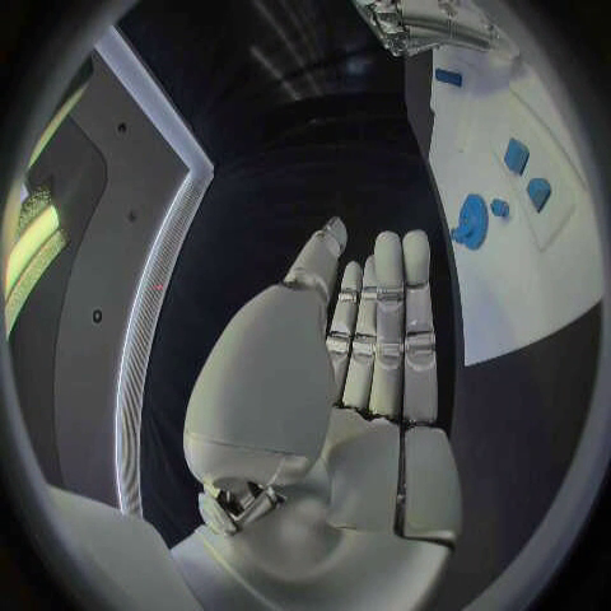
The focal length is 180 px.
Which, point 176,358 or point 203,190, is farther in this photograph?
point 203,190

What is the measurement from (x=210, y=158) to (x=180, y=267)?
115.8 centimetres

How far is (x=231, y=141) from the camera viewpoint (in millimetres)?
1357

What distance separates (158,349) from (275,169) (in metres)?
1.474

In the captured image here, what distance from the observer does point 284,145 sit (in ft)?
3.880

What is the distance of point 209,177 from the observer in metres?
1.551

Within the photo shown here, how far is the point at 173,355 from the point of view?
989 millimetres

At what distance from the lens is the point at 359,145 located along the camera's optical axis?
890 millimetres

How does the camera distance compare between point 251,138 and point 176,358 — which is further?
point 251,138

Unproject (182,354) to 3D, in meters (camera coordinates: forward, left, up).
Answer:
(0.955, 0.825, -0.260)

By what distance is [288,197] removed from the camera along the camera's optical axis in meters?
0.960

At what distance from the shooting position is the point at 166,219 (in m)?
1.224

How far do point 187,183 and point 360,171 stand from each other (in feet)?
5.511

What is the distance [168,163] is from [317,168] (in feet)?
5.024

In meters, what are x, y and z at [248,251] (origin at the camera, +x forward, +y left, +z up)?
(0.949, 0.335, 0.254)

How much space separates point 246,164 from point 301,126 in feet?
1.855

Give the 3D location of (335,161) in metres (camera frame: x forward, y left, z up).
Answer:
(0.917, -0.180, 0.722)

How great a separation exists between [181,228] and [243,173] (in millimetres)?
751

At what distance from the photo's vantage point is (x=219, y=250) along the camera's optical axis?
1.074m

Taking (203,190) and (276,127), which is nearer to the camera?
(276,127)

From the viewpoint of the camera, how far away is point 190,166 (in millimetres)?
1359
